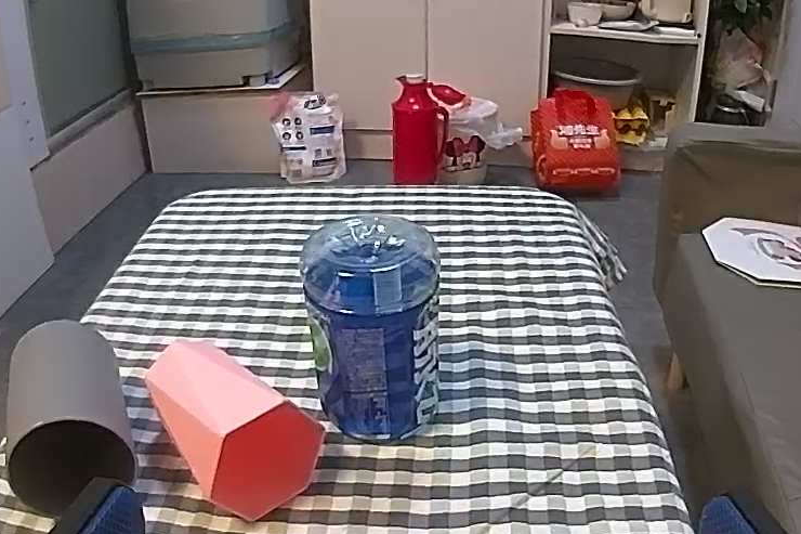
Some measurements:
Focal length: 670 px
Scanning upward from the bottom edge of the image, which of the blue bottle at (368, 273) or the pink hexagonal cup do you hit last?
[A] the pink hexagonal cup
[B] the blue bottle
[B] the blue bottle
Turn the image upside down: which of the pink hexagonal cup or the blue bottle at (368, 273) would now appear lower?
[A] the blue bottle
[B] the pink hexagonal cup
[A] the blue bottle
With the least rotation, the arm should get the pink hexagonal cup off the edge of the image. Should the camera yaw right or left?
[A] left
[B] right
[B] right
